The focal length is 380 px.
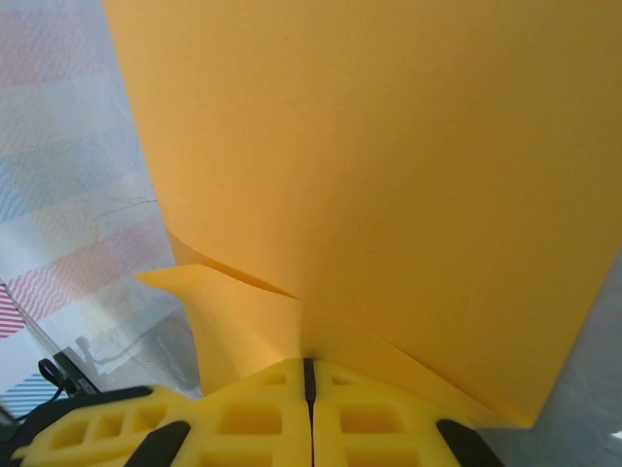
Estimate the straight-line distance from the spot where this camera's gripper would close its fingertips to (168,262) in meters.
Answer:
0.06

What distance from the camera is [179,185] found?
3.76 inches

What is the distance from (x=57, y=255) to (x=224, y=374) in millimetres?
161

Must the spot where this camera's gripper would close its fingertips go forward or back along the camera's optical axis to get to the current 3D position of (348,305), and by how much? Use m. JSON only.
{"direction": "back", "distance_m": 0.019}

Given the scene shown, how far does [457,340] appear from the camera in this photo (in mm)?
60

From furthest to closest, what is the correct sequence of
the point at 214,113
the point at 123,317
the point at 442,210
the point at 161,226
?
the point at 123,317, the point at 161,226, the point at 214,113, the point at 442,210

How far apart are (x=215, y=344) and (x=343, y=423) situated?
2.57 inches

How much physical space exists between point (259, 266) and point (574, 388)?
61 mm

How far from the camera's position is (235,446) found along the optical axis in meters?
0.06

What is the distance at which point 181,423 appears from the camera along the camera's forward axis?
62mm

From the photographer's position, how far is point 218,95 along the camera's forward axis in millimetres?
71

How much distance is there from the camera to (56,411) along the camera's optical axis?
12.8 cm

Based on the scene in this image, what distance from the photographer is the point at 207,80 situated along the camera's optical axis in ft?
0.23

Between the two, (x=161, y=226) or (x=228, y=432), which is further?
(x=161, y=226)

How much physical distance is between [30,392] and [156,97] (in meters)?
0.71

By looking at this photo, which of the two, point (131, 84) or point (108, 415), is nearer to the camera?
point (131, 84)

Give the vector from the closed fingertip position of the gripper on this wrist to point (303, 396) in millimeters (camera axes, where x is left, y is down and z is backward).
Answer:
(2, -5, 22)

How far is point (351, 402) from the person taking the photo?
69 millimetres

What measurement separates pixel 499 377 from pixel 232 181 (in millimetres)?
60

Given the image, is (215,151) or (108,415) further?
(108,415)

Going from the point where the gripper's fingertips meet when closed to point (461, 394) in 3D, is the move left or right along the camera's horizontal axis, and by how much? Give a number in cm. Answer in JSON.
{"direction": "right", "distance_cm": 2.5}

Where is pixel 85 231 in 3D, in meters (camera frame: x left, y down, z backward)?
(0.098, -0.002, -0.168)

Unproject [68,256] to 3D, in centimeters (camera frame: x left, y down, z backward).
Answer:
(13.3, 1.2, -21.2)

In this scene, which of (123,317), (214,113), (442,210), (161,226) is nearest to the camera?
(442,210)

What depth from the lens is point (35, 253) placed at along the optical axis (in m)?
0.28

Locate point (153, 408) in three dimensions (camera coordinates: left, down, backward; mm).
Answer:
(51, 58, -126)
